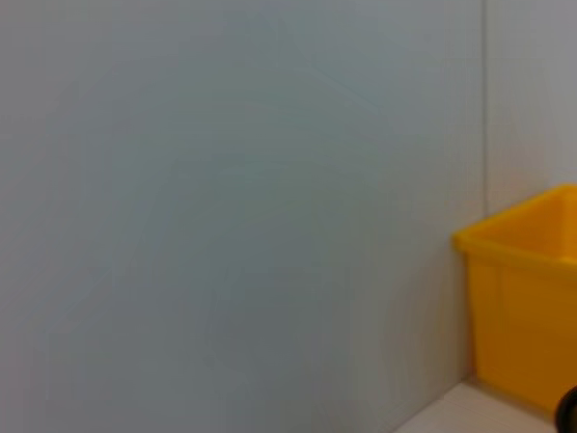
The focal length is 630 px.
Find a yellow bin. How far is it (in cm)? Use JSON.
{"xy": [520, 251], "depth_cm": 40.1}
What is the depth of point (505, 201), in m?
0.479
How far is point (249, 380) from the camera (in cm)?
34.6
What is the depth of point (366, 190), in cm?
38.2
